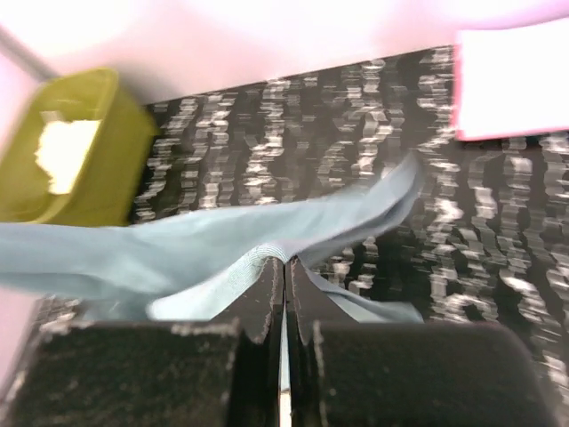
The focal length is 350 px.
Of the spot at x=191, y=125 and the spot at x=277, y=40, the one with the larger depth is the spot at x=191, y=125.
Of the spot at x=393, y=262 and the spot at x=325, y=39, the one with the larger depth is the spot at x=325, y=39.
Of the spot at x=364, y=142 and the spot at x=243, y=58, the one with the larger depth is the spot at x=243, y=58.
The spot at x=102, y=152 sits 0.69 m from the camera.
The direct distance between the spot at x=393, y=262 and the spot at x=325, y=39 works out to 0.46 m.
